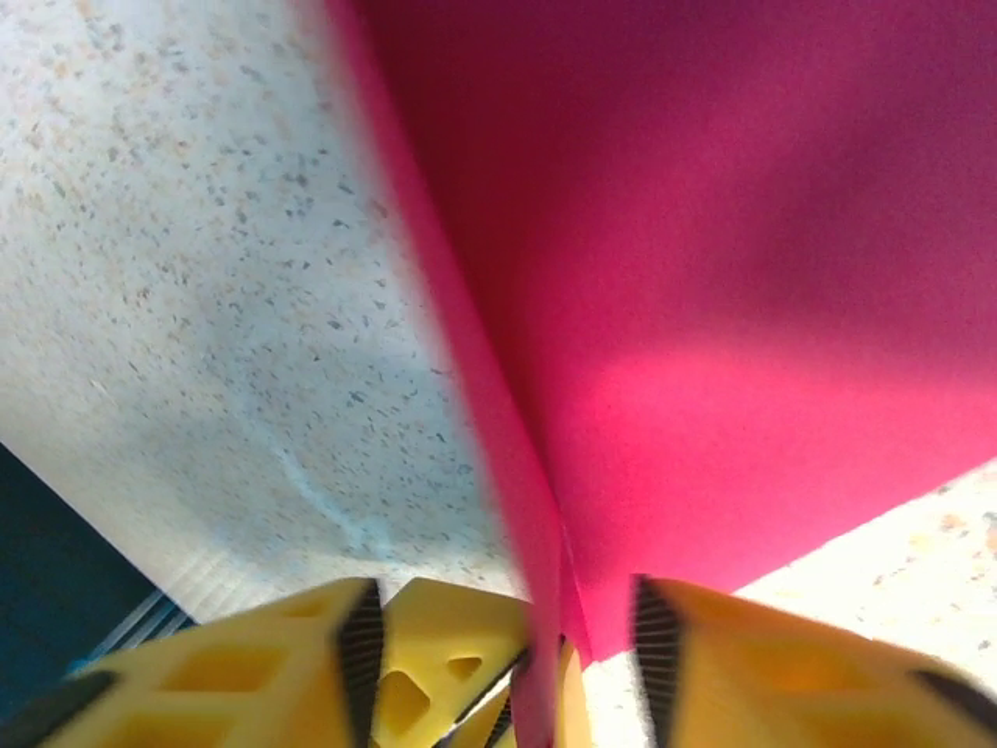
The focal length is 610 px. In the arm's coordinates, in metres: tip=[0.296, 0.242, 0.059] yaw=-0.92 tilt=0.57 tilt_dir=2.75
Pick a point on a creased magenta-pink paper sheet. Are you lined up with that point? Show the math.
Creased magenta-pink paper sheet: pixel (701, 225)
Where the gripper would land: (624, 409)
Offset right in the picture ≈ 0.007 m
Offset up in the picture ≈ 0.042 m
Picture right, in the arm's axes = (cos(yaw), sin(yaw)) = (cos(-0.92), sin(-0.92)) = (0.606, -0.796)
Picture up, in the arm's axes = (-sin(yaw), cos(yaw)) = (0.796, 0.606)
Move = offset right · picture right + offset up · picture up = 0.007 · (0.606, -0.796) + 0.042 · (0.796, 0.606) = (0.038, 0.020) m
Target = tip + move = (0.296, 0.242) + (0.038, 0.020) = (0.334, 0.262) m
Distance to move = √(0.038² + 0.020²) = 0.043 m
Lined up (within 0.02 m)? 0.043 ≥ 0.02, so no
